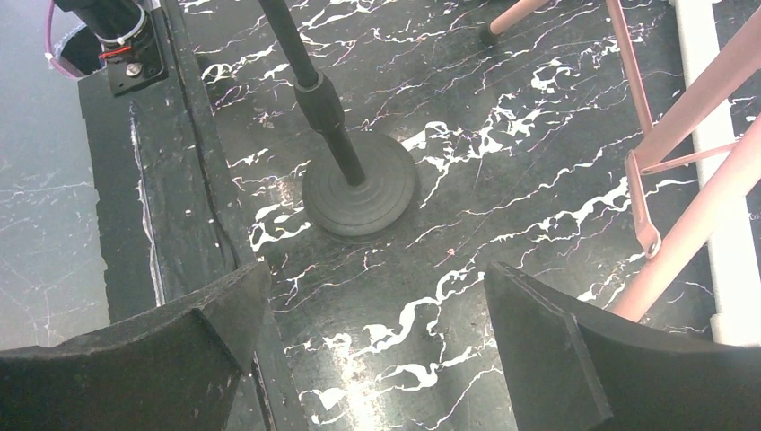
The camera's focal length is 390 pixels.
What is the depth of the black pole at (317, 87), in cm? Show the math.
True size ≈ 2.3 cm
Opposite edges: (297, 98), (331, 81)
Size in the image = √((331 − 297)² + (98 − 81)²) = 38 px
Depth = focal length × true size / size in the image = 390 × 2.3 / 38 = 23.6 cm
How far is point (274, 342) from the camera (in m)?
0.331
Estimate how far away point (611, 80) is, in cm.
36.4
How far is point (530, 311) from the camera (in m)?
0.103
